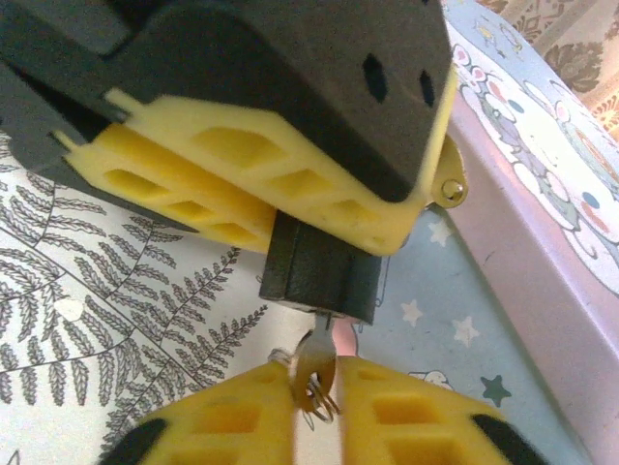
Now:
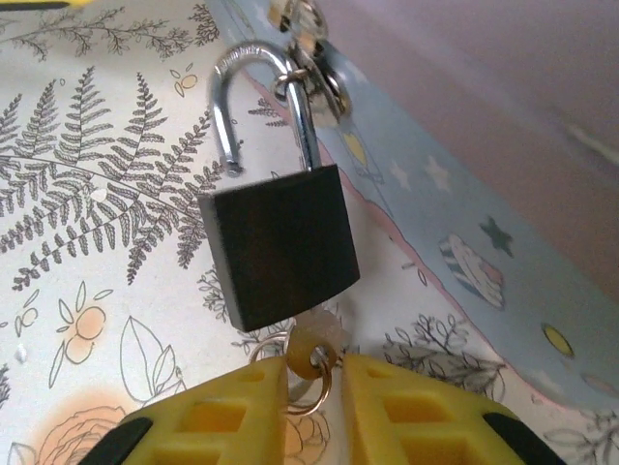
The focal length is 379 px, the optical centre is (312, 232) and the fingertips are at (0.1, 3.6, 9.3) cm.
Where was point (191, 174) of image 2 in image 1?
[205, 327]
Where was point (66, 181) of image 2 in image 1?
[13, 266]
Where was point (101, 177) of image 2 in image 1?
[76, 282]
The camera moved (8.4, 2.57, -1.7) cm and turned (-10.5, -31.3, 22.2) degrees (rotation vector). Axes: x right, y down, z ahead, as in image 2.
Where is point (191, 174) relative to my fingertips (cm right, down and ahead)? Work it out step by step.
In image 1: (205, 327)
Lens distortion: small
Corrected for the turn = (205, 327) rotated by (10.5, 31.3, -22.2) degrees = (443, 249)
Parallax in x = 443 - 191 = 252 px
Pixels from centre = 443 - 312 = 131 px
Depth = (focal length · move right - pixels from centre · move ahead) / parallax = (379 · 8.4 - 131 · (-1.7)) / 252 = (3183.6 - (-222.7)) / 252 = 3406.3 / 252 = 13.5 cm
Right of the camera = (x - centre x) · depth / focal length = (191 - 312) · 13.5 / 379 = -4.3 cm
Down from the camera = (y - centre y) · depth / focal length = (174 - 232) · 13.5 / 379 = -2.1 cm
From the fingertips = (right, down, depth) - fingertips = (-4.3, -2.1, 13.5) - (0.1, 3.6, 9.3) = (-4.4, -5.7, 4.2) cm
Would the fingertips close on that exact spot? no
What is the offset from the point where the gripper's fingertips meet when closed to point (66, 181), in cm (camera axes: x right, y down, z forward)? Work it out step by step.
In image 1: (13, 266)
Lens distortion: small
Corrected for the turn = (13, 266) rotated by (10.5, 31.3, -22.2) degrees = (278, 248)
Parallax in x = 278 - 66 = 212 px
Pixels from centre = 278 - 312 = -34 px
Depth = (focal length · move right - pixels from centre · move ahead) / parallax = (379 · 8.4 - (-34) · (-1.7)) / 212 = (3183.6 - 57.8) / 212 = 3125.8 / 212 = 14.7 cm
Right of the camera ≈ -9.7 cm
Down from the camera ≈ -2.0 cm
From the fingertips = (right, down, depth) - fingertips = (-9.7, -2.0, 14.7) - (0.1, 3.6, 9.3) = (-9.8, -5.6, 5.4) cm
Would the fingertips close on that exact spot? no
